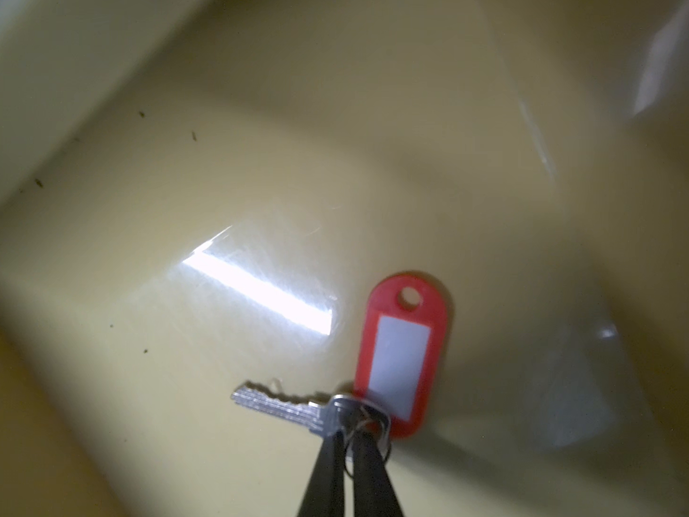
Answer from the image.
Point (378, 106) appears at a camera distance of 8.1 cm.
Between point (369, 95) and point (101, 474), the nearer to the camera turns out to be point (369, 95).
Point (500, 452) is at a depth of 9.7 cm.
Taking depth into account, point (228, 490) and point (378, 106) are 13.6 cm apart.
